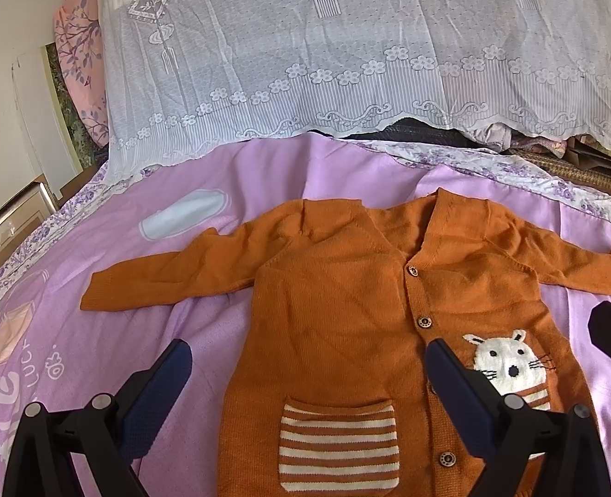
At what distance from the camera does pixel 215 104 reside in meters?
0.66

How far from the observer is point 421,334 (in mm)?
214

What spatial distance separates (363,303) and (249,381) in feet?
0.40

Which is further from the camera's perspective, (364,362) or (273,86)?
(273,86)

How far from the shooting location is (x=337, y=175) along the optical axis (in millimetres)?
457

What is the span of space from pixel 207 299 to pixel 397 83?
0.57m

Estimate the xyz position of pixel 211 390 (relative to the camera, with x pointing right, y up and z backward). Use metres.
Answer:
(-0.077, -0.114, -0.200)

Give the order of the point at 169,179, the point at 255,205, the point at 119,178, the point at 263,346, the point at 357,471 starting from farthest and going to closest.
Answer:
the point at 119,178
the point at 169,179
the point at 255,205
the point at 263,346
the point at 357,471

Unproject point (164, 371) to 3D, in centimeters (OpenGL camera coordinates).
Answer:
(-4.9, -4.2, -8.3)

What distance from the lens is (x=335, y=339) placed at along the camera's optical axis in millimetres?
219

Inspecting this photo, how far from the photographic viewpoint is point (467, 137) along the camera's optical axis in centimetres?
52.7

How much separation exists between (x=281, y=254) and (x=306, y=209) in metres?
0.09

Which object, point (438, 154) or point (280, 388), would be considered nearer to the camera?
point (280, 388)

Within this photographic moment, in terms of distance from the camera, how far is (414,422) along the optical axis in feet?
0.53

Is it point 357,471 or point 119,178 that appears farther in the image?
point 119,178

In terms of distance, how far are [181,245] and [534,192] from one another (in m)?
0.56

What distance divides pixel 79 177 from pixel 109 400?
5.289ft

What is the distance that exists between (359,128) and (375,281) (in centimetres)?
48.2

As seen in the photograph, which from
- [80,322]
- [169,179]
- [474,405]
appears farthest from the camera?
[169,179]

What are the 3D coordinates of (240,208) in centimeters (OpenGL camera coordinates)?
(-9.8, 6.1, -41.9)

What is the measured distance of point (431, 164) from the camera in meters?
0.47

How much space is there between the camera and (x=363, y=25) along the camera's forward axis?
1.504 feet

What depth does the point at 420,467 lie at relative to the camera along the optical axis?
0.13 metres
